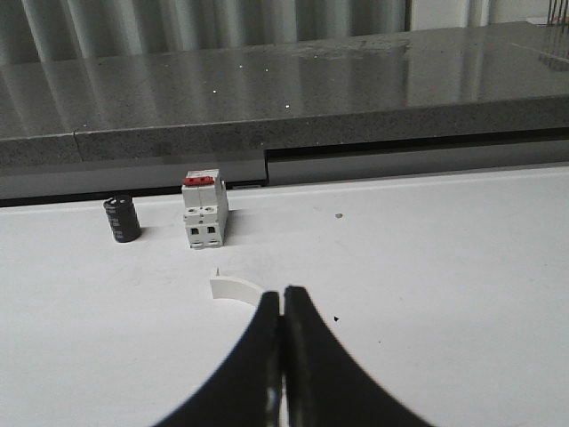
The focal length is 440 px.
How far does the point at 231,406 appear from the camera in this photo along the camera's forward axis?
0.07m

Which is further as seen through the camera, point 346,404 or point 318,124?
point 318,124

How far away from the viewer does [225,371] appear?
76 mm

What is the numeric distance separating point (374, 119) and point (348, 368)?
48.9cm

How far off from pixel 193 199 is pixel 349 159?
22.6cm

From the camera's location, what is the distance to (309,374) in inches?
2.95

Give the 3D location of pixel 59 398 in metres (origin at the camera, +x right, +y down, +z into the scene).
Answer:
(-0.160, 0.141, 0.318)

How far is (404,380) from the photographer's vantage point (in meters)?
0.31

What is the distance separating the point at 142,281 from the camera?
0.43m

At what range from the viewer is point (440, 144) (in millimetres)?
579

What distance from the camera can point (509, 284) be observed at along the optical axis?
38.3 centimetres

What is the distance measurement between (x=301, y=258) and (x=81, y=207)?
1.062 ft

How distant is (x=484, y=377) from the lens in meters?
0.30

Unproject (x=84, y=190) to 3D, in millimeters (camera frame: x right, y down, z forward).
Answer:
(-269, -17, 599)

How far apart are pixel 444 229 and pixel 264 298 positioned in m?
0.40

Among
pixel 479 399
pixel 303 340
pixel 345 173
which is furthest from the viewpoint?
pixel 345 173

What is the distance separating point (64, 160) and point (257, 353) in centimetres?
55.5

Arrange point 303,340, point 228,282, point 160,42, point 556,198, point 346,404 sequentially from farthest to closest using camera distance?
point 160,42 → point 556,198 → point 228,282 → point 303,340 → point 346,404

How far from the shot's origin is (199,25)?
1004mm

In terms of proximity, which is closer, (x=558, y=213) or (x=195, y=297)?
(x=195, y=297)

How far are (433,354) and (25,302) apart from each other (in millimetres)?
369

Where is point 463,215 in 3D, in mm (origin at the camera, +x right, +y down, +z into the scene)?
(202, 14, 488)

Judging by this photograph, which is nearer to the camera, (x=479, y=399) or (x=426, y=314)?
(x=479, y=399)
